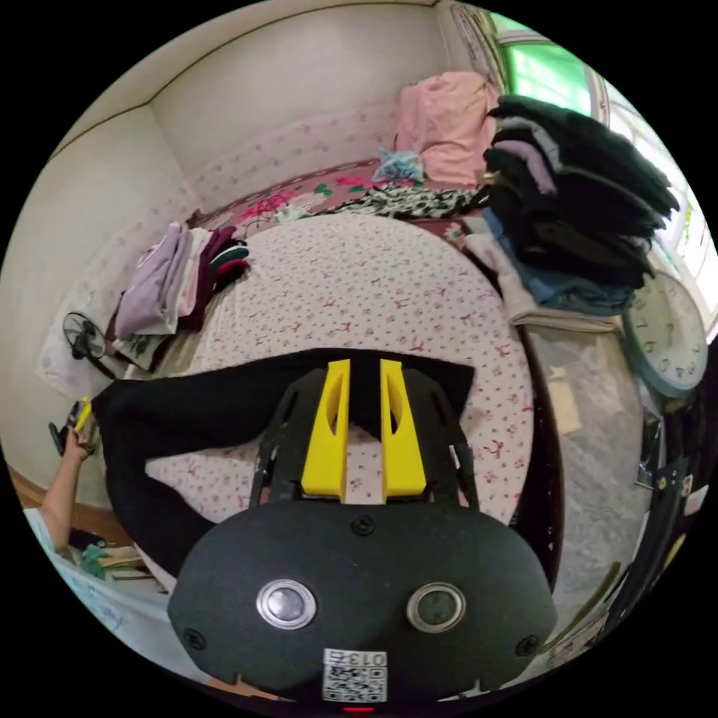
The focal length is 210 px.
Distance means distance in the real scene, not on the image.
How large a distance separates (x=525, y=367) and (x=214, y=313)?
86.7cm

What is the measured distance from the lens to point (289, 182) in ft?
5.557

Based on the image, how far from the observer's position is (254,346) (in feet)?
1.563

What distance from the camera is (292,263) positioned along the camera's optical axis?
24.31 inches

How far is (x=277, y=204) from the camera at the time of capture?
4.278ft

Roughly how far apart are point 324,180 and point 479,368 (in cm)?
204.7

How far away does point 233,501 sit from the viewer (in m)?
0.312

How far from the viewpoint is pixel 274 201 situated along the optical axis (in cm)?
138.5

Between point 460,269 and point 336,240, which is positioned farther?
point 336,240

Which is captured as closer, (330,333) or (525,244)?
(525,244)

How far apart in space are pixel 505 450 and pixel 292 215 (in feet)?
4.277

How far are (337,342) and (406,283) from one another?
0.735 ft

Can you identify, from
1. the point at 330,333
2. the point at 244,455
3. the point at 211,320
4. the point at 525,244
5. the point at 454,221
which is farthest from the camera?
the point at 454,221

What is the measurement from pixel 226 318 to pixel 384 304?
0.472 meters

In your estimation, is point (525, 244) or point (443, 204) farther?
point (443, 204)

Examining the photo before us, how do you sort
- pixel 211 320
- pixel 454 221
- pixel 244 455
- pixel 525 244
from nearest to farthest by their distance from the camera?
pixel 525 244, pixel 244 455, pixel 211 320, pixel 454 221

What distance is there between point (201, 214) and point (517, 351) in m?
3.593

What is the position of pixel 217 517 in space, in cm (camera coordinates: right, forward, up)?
(-29.3, 29.7, -31.0)

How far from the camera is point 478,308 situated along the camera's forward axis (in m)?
0.412

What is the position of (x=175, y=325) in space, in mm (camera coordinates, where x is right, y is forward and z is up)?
(-553, 471, 117)

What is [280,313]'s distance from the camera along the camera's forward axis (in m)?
0.512

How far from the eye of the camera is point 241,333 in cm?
51.0

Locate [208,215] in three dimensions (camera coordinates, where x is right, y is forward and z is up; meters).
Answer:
(-2.113, 1.980, 2.069)
